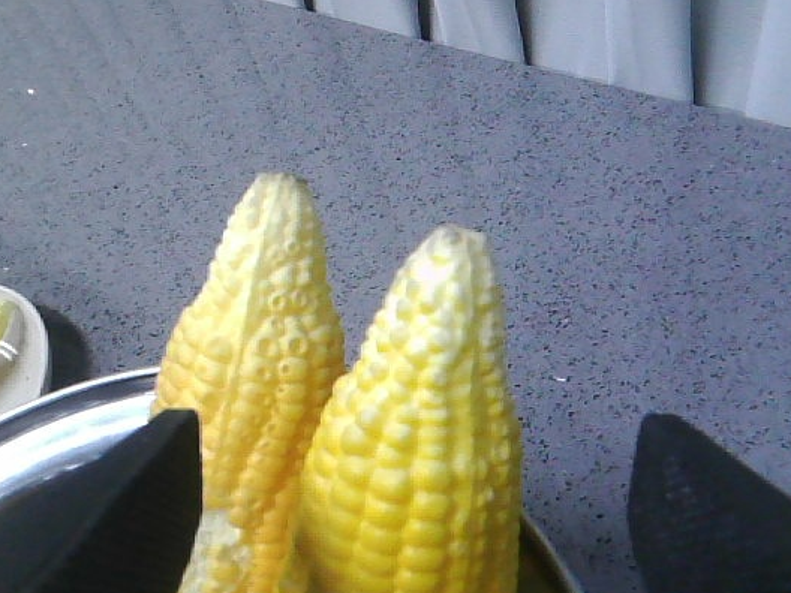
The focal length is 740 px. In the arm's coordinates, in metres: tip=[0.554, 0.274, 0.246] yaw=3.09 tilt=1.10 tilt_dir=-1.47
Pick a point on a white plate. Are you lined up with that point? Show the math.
White plate: at (8, 387)
Going straight down, the gripper lands at: (422, 465)
Error right in the image ~ -0.266 m
Error up in the image ~ 0.156 m
Image right, in the arm's axes = (cos(yaw), sin(yaw)) = (cos(3.09), sin(3.09)) = (-0.999, 0.052)
Image up, in the arm's axes = (-sin(yaw), cos(yaw)) = (-0.052, -0.999)
Move = error right * image right + error up * image up = -0.266 * (-0.999, 0.052) + 0.156 * (-0.052, -0.999) = (0.258, -0.170) m
Target = tip + move = (0.554, 0.274) + (0.258, -0.170) = (0.812, 0.104) m
Distance to move = sqrt(0.258**2 + (-0.170)**2) = 0.309 m
Lined up (within 0.02 m)? 0.309 >= 0.02, so no
